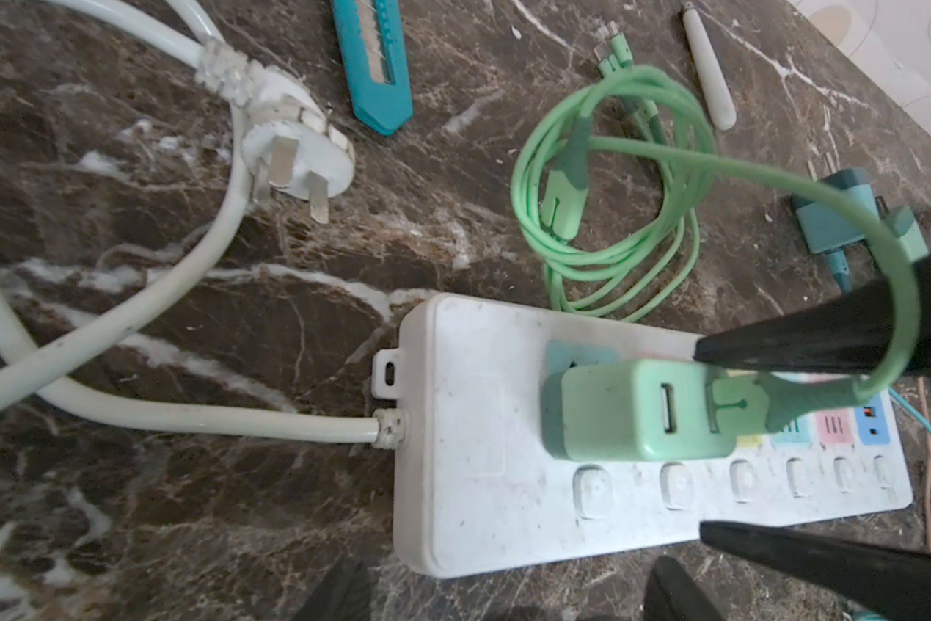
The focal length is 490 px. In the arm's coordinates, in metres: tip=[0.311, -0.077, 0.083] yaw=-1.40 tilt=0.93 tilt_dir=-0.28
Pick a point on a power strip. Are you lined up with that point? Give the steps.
Power strip: pixel (494, 506)
Going straight down, the gripper lands at: (401, 562)
Error right in the picture ≈ 0.025 m
Error up in the picture ≈ 0.013 m
Picture right, in the arm's axes = (cos(yaw), sin(yaw)) = (cos(-1.40), sin(-1.40)) = (0.170, -0.985)
Picture up, in the arm's axes = (-sin(yaw), cos(yaw)) = (0.985, 0.170)
Move = error right · picture right + error up · picture up = 0.025 · (0.170, -0.985) + 0.013 · (0.985, 0.170) = (0.017, -0.022) m
Goal = tip + move = (0.311, -0.077) + (0.017, -0.022) = (0.328, -0.099) m
Length of the move = √(0.017² + (-0.022)²) = 0.028 m
Lined up (within 0.02 m)? 0.028 ≥ 0.02, so no
